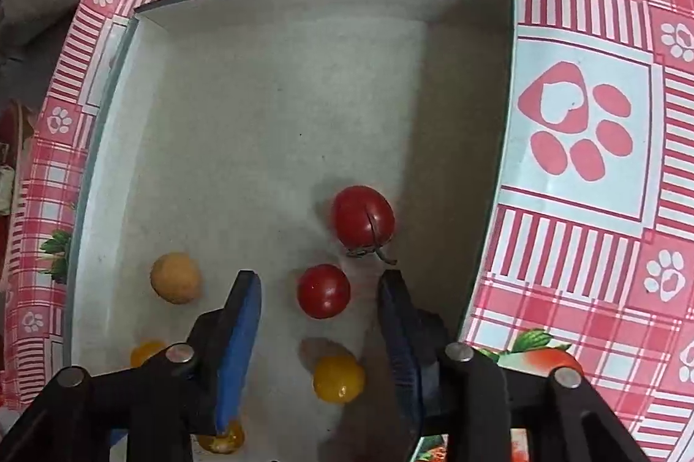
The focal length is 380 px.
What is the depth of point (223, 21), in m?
0.189
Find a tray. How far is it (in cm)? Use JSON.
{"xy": [301, 2], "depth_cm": 15.5}
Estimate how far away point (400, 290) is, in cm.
10.5
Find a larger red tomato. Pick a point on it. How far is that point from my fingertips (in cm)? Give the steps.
Where the fingertips would meet: pixel (320, 290), depth ≈ 12.9 cm
Larger red tomato: pixel (362, 215), depth ≈ 12.5 cm
Forward = object depth − fingertip depth = 12.5 − 12.9 = -0.4 cm
Right of the fingertips ≈ 1.4 cm
Down from the fingertips ≈ -2.7 cm
Distance = √(forward² + right² + down²) = √((-0.4)² + 1.4² + (-2.7)²) = 3.1 cm
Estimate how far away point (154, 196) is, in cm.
20.4
